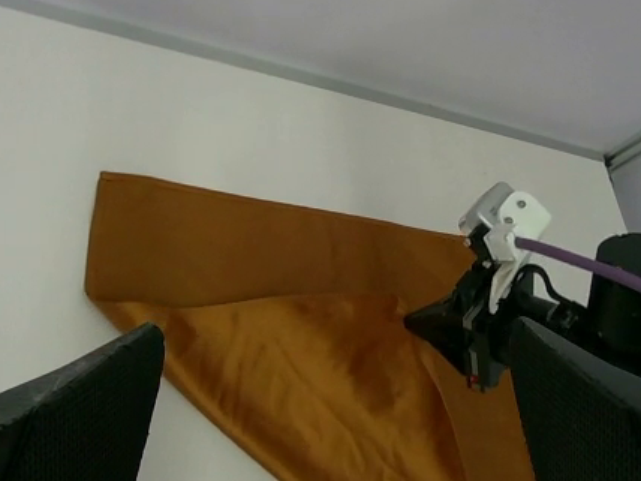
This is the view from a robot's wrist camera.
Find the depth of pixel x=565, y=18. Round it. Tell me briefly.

The depth of pixel x=565, y=18 is 28 inches.

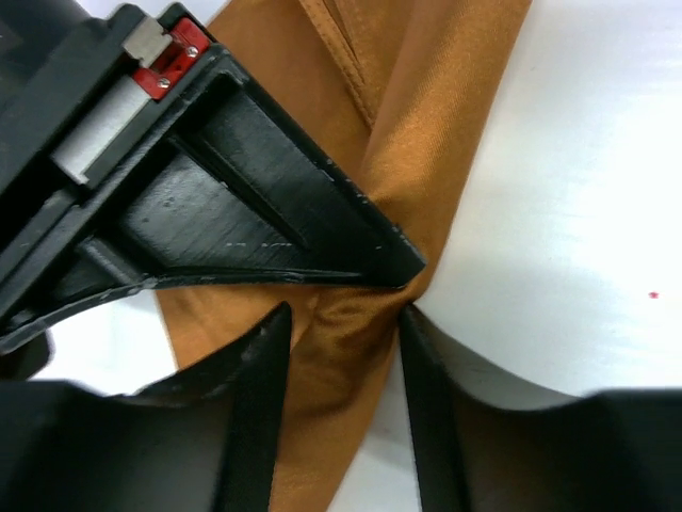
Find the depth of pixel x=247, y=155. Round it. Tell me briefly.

The depth of pixel x=247, y=155 is 4 inches.

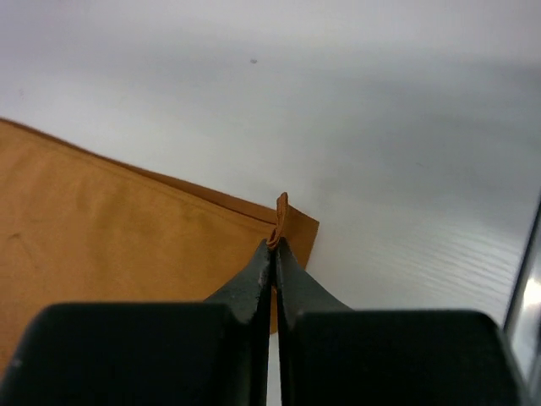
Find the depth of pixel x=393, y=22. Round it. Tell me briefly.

The depth of pixel x=393, y=22 is 8 inches.

